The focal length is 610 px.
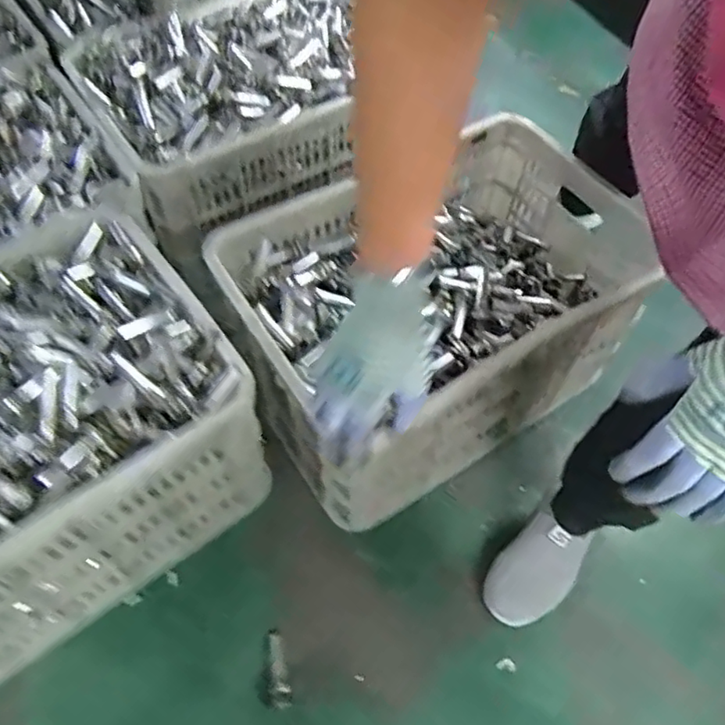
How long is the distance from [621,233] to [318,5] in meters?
0.638

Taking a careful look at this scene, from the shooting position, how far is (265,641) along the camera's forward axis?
0.773 m

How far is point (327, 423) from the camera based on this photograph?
19.89 inches

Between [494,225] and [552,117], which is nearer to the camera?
[494,225]

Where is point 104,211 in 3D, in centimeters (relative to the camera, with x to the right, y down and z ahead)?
(-33.8, -19.8, 79.4)

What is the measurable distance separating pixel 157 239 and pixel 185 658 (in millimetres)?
574

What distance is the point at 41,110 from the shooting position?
0.838 metres

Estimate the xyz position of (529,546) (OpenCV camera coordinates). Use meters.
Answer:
(0.216, 0.239, 0.786)

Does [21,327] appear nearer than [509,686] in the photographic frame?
Yes

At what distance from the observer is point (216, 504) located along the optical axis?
0.791 meters

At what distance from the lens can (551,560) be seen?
2.544ft

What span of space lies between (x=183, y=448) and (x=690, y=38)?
591 millimetres

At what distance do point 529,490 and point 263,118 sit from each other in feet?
2.221

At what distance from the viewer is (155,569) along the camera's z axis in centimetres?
79.8

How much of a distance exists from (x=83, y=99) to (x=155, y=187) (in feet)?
0.689

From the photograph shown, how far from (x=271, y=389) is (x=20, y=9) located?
2.542 ft

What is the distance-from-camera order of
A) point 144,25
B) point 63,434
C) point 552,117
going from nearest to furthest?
point 63,434 → point 144,25 → point 552,117

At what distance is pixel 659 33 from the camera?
1.781ft

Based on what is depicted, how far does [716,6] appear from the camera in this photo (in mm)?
462

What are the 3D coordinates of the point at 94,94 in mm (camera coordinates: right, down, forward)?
(-399, -398, 901)

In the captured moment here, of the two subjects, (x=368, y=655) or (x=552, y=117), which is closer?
(x=368, y=655)

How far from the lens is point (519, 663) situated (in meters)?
0.772

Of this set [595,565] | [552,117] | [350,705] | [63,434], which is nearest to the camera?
[63,434]
